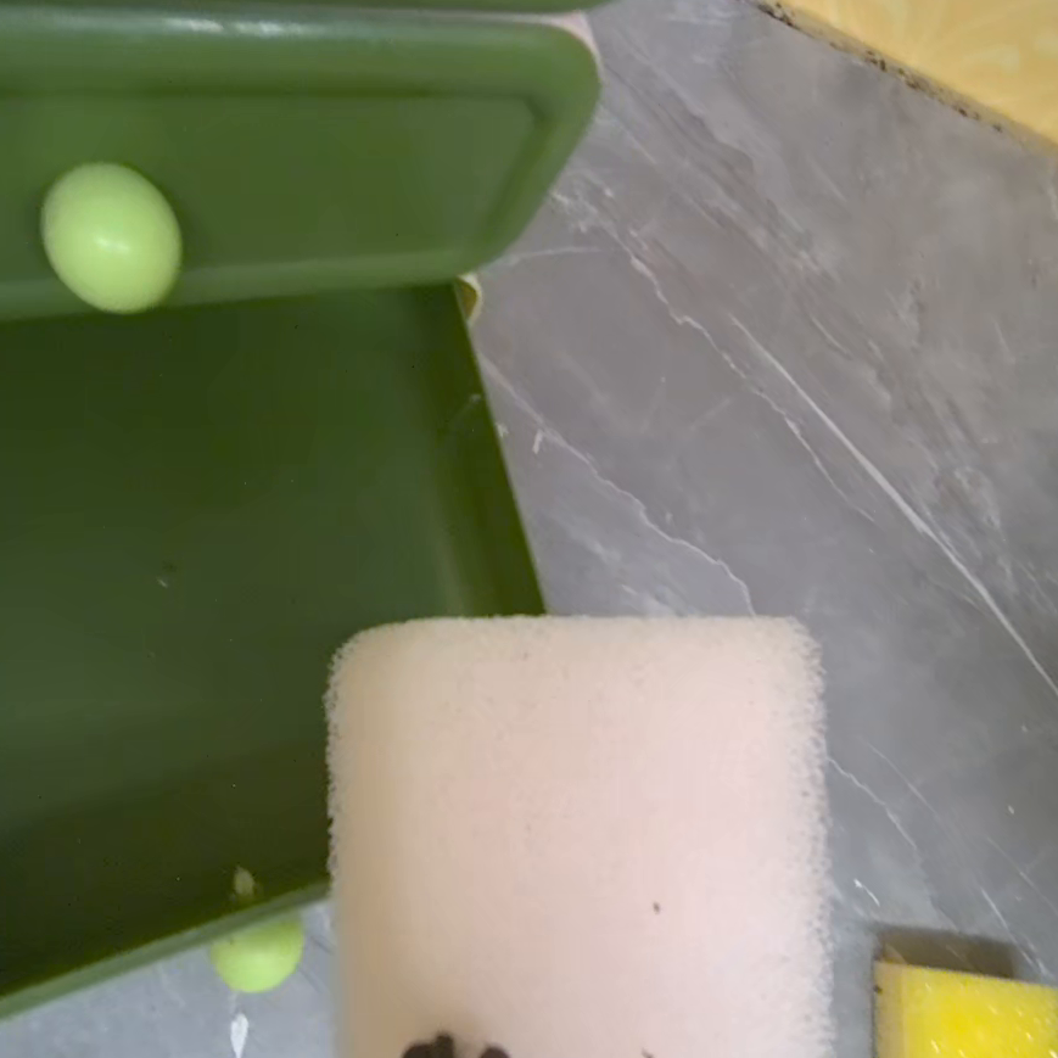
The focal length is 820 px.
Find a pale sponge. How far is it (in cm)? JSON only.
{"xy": [576, 771], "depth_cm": 10.0}
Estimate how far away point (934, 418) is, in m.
0.37
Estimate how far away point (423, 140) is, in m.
0.15
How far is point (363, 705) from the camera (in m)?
0.10
